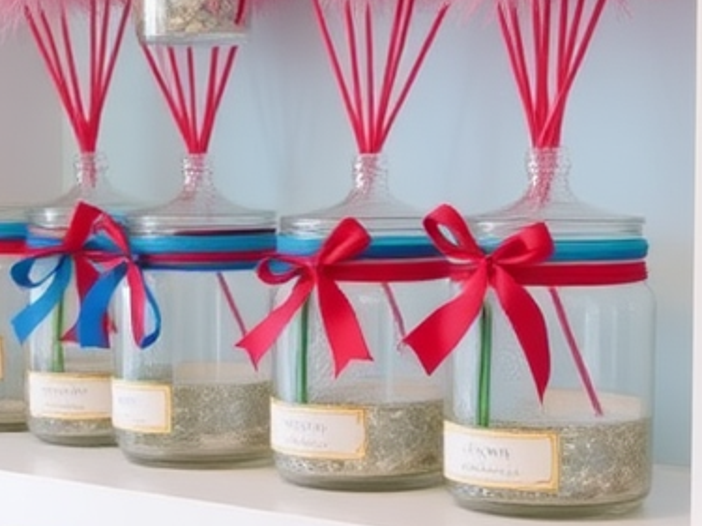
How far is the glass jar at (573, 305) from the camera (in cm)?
114.0
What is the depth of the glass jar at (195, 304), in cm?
135.6
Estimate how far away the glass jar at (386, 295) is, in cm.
123.8
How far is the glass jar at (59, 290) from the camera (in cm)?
143.0
